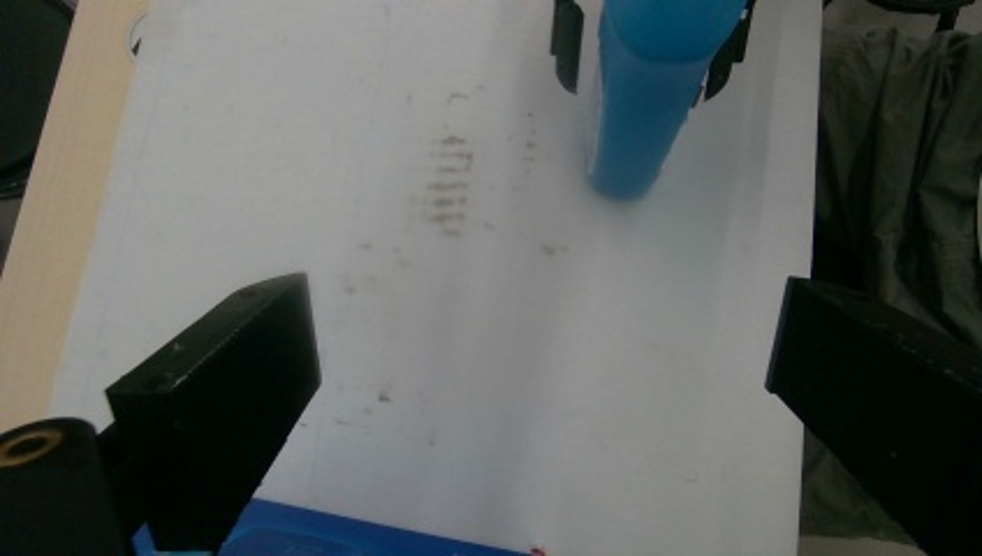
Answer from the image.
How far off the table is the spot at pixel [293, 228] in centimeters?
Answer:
0.0
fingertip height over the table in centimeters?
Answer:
21.4
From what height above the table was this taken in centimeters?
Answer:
32.7
